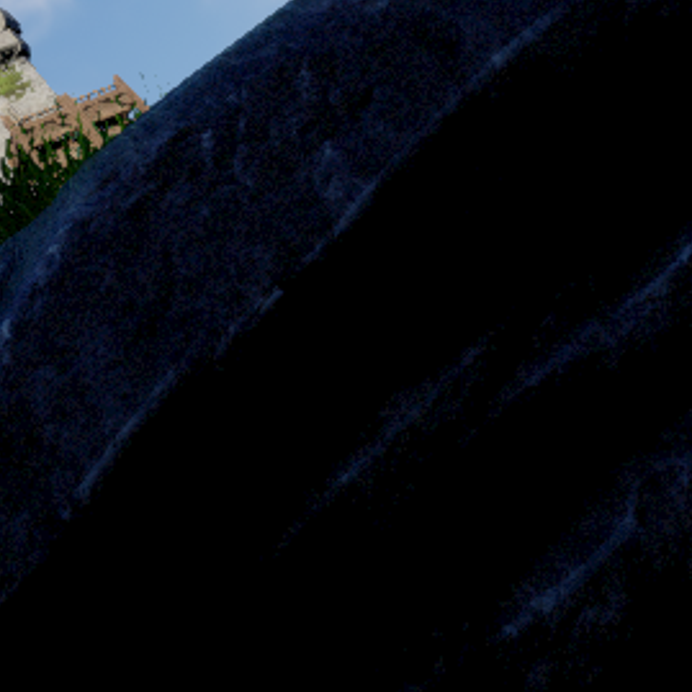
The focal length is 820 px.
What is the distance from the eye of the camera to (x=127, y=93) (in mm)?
40287

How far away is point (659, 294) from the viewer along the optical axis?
2.30 m

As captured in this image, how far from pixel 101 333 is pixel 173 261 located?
0.83ft

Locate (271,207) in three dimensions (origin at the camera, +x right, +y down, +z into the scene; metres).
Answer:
(-0.19, -0.35, 1.98)

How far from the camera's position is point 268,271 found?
6.42 feet

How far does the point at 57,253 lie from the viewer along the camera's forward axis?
2.11 m

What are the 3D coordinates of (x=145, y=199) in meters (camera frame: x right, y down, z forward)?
(-0.52, -0.39, 2.06)

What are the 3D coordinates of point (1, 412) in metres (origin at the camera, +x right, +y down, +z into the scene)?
(-0.88, 0.16, 2.03)

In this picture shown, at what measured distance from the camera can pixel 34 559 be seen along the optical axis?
6.29 feet

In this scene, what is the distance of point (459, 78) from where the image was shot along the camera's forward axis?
2001 millimetres

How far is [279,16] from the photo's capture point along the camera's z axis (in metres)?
2.25

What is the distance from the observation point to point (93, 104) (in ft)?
129

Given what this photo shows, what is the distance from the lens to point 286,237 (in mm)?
1967
